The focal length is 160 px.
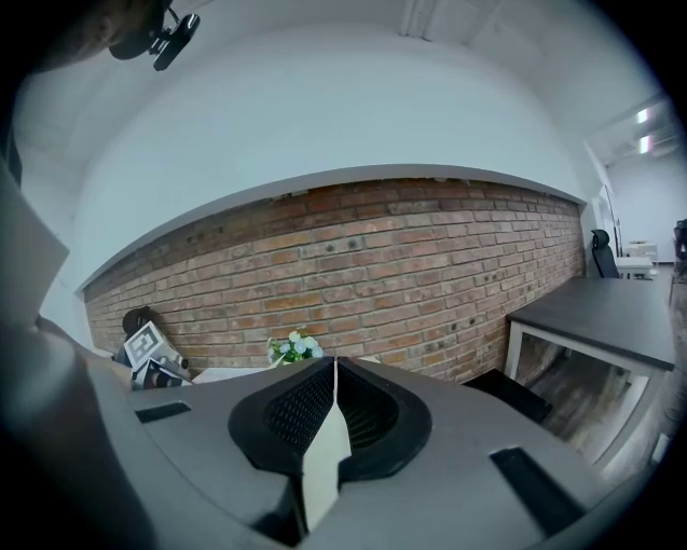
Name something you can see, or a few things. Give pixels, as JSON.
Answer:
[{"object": "thin pale strip", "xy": [324, 457]}]

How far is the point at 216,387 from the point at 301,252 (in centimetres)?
57.1

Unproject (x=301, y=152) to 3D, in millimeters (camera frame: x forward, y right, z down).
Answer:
(452, -135, -399)

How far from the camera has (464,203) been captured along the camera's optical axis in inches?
24.14

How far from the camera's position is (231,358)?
589 mm

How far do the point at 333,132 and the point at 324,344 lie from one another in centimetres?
77.1

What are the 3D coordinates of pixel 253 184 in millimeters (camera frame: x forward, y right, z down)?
(449, -286, -291)

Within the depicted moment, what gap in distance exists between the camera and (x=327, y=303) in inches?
23.64

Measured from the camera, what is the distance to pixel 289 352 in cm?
48.3

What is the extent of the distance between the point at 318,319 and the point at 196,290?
57.1 centimetres

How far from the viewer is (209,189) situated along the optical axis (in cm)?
44.3

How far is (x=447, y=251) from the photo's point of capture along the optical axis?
61.2 centimetres

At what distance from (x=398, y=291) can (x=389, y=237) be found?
8.23 inches

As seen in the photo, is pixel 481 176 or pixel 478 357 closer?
pixel 481 176

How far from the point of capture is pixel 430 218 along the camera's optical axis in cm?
60.9

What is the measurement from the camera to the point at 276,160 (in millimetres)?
450
